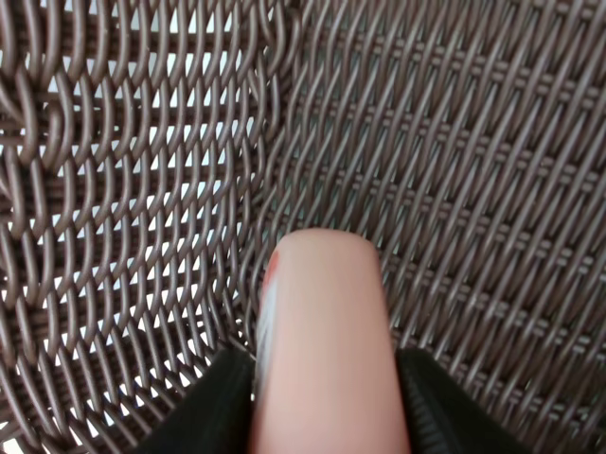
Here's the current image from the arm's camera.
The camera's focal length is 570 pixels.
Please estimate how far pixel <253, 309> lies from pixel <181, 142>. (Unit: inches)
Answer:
2.9in
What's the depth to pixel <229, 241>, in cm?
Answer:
20.5cm
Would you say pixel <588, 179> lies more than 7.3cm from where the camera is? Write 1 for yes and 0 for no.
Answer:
1
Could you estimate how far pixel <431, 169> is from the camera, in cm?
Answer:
17.1cm
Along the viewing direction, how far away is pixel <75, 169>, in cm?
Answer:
15.4cm
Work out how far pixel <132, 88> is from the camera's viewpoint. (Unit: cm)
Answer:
15.5cm
